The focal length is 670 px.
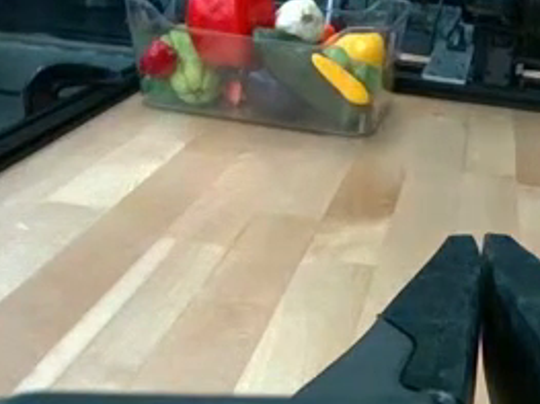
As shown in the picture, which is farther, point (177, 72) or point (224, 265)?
point (177, 72)

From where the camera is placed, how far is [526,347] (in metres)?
0.070

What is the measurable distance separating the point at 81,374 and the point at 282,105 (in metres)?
0.342

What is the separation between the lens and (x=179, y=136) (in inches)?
23.98

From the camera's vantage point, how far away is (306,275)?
41.4cm

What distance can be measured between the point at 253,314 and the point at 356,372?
1.056 ft

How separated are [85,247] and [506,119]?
0.435 metres

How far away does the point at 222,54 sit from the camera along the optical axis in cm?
62.4

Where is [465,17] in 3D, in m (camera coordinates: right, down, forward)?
(0.223, -0.214, 0.731)

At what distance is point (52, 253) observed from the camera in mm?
441

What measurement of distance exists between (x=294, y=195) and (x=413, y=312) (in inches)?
17.17

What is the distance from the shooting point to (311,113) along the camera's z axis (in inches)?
24.34

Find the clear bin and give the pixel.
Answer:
[356, 117]

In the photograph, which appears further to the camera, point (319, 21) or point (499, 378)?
point (319, 21)

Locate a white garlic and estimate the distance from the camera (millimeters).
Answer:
[296, 17], 610 millimeters

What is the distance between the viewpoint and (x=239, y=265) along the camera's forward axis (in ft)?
1.400

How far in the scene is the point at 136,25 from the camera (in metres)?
0.652

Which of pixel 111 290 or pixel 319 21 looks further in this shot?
pixel 319 21

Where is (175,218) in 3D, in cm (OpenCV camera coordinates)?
(-6.1, 1.0, 47.7)
